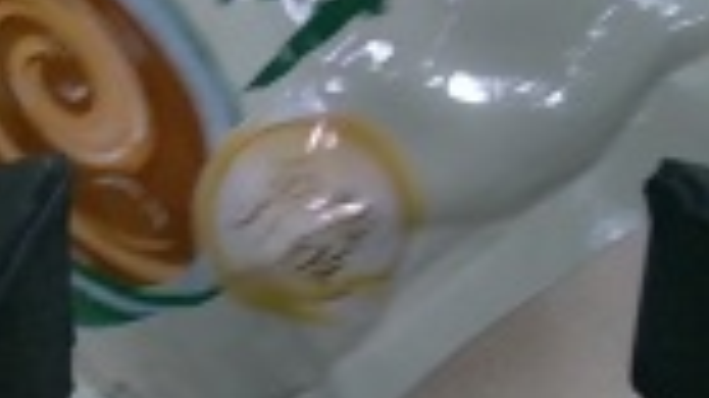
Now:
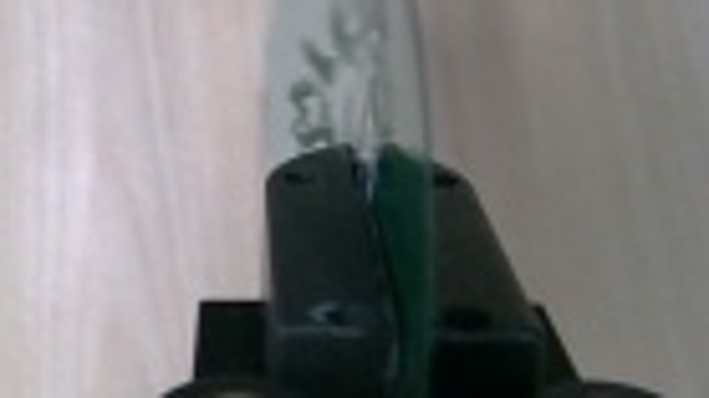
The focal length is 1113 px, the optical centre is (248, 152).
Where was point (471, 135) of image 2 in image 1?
hidden
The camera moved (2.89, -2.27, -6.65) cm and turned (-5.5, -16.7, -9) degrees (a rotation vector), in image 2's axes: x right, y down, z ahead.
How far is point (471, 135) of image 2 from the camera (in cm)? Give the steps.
Same point in image 1: hidden, so can't triangulate
Estimated depth: about 24.2 cm
